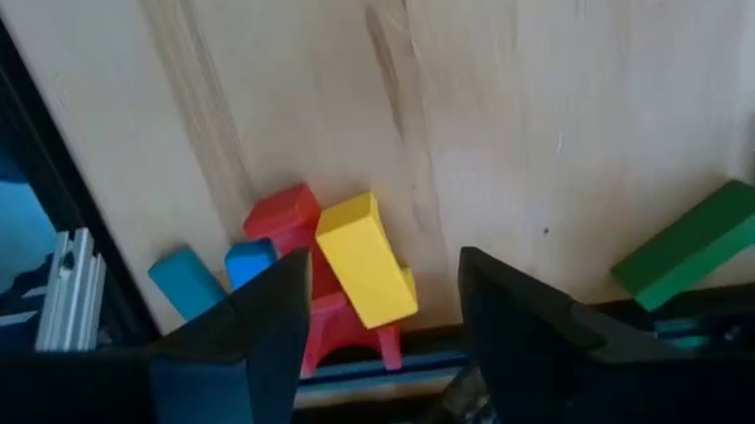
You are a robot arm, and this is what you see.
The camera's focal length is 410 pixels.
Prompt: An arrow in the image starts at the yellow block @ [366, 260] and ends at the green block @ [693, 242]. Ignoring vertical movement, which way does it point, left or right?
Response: right

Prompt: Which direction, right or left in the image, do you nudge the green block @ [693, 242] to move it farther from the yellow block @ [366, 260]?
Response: right

